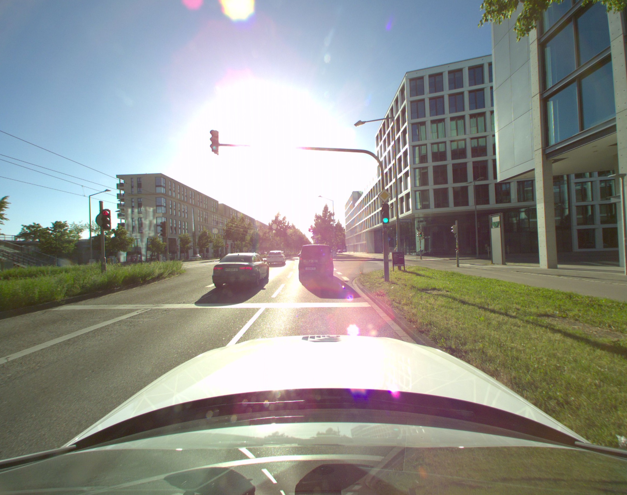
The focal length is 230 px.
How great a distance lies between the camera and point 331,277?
37.6 feet

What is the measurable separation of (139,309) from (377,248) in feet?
220

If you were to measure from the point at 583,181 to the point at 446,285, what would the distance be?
4543 centimetres

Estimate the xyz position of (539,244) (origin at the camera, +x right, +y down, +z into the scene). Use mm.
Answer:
(14280, -82, 15136)

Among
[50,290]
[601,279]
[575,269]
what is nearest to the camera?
[50,290]

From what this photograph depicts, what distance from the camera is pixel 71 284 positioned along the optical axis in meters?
7.84

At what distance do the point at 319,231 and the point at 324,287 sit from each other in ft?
140

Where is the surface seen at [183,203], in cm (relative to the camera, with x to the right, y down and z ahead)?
(-4550, -1423, 7928)

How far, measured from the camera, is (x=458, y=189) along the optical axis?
34178 mm

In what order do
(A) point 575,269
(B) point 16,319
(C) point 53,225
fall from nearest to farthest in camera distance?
(B) point 16,319 → (A) point 575,269 → (C) point 53,225

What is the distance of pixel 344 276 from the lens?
12972 millimetres

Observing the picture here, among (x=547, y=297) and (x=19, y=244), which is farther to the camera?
(x=19, y=244)

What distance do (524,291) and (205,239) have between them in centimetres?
6845

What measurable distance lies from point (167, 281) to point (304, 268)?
7.32m

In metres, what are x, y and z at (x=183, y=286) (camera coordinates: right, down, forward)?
(-5.88, 1.74, 10.27)

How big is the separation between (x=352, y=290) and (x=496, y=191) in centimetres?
3514

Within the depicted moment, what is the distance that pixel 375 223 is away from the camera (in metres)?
59.1

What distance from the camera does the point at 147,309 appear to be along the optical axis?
632 cm

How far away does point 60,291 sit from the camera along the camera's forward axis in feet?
23.1

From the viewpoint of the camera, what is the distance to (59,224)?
1137 inches

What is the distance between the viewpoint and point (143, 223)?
222 ft

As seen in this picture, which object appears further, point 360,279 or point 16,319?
point 360,279

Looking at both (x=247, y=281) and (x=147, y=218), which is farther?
(x=147, y=218)
